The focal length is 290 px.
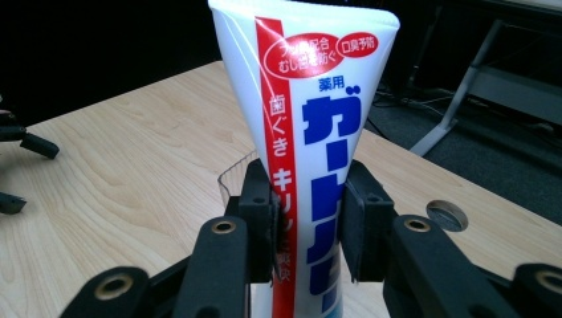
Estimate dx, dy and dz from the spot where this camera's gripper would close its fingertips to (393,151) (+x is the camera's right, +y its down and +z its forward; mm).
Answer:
(163, -17, 329)

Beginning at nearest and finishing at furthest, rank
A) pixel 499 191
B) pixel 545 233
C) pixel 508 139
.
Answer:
1. pixel 545 233
2. pixel 499 191
3. pixel 508 139

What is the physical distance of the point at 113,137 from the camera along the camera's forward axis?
0.437 metres

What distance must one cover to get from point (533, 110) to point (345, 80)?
5.237ft

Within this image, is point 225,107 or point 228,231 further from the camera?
point 225,107

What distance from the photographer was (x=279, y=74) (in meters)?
0.072

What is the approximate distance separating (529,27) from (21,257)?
133.2 centimetres

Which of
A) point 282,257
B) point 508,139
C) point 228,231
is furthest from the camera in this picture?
point 508,139

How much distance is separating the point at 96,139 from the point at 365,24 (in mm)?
467

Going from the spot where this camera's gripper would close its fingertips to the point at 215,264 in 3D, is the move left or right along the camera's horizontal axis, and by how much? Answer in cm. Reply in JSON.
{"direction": "left", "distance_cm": 2.1}

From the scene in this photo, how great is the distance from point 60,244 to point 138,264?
9.3 centimetres

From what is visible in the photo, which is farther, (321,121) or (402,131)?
(402,131)

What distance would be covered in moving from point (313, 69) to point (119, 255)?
1.028 feet

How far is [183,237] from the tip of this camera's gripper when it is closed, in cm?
25.0

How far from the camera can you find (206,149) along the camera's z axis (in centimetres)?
42.7

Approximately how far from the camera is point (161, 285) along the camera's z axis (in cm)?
6.1

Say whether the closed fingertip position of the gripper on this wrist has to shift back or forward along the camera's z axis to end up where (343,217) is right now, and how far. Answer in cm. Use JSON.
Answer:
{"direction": "back", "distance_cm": 2.5}

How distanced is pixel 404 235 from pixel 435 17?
1.798 metres

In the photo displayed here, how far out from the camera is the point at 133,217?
333 millimetres

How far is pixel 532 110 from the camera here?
123.9 cm

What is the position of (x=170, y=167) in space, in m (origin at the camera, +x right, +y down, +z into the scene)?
(-0.152, 0.012, 0.396)

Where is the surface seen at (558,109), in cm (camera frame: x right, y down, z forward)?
(113.9, -20.3, 117.4)

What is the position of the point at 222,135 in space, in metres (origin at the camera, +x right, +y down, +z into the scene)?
(-0.091, -0.036, 0.451)

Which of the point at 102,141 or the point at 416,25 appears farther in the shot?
the point at 416,25

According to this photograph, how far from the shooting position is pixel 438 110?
1.645 m

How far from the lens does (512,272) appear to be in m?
0.304

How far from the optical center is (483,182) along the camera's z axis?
1.286 meters
